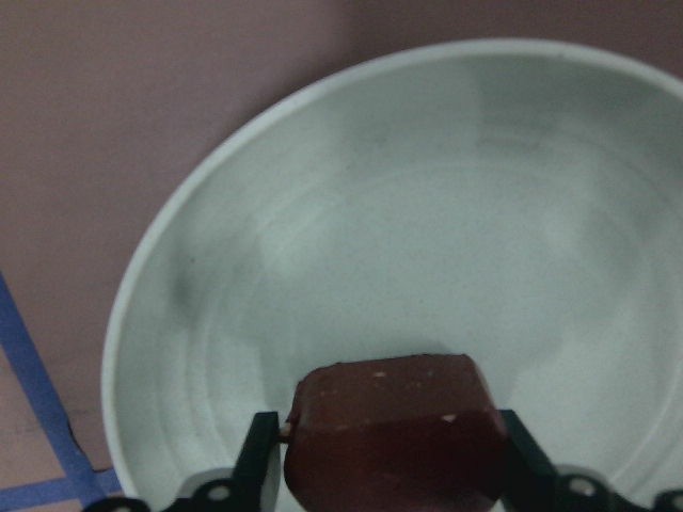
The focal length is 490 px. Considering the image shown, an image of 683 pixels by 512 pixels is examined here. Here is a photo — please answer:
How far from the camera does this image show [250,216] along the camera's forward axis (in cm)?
13.1

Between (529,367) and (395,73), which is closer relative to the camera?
(395,73)

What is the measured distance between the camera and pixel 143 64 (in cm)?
12.7

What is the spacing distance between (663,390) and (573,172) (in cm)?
8.3

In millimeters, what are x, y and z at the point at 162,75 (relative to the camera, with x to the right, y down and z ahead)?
(-48, -47, 128)

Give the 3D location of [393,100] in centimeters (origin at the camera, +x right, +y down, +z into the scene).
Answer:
(1.1, -3.6, 11.7)

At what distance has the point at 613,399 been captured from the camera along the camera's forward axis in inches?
6.42

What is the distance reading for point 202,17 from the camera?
12.4 centimetres

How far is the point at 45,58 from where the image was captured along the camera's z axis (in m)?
0.13

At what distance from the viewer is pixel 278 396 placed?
0.514 feet

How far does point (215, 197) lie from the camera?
0.12 m

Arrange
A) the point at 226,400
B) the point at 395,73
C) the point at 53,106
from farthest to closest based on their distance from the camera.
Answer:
the point at 226,400 > the point at 53,106 > the point at 395,73

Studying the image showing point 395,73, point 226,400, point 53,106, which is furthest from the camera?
point 226,400

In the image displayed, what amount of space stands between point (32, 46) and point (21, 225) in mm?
49

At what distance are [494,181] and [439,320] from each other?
0.04 m

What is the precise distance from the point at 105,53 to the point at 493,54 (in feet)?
0.32

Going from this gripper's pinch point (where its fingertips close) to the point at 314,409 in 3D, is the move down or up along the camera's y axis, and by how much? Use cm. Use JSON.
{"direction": "up", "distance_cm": 1.8}

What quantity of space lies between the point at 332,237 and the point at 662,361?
11.4 centimetres

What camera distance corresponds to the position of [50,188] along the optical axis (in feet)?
0.45

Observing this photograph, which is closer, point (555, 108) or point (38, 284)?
point (555, 108)

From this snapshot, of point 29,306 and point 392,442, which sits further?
point 29,306

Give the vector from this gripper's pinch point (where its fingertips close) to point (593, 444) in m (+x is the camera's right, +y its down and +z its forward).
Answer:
(0.073, 0.006, 0.008)

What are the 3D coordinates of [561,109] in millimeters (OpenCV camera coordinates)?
(54, -36, 122)

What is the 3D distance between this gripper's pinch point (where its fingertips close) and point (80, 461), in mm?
104

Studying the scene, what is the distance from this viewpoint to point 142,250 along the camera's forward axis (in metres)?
0.12

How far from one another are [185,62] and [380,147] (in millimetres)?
55

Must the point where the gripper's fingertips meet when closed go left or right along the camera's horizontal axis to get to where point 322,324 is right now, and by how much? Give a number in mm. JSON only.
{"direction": "left", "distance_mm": 19}
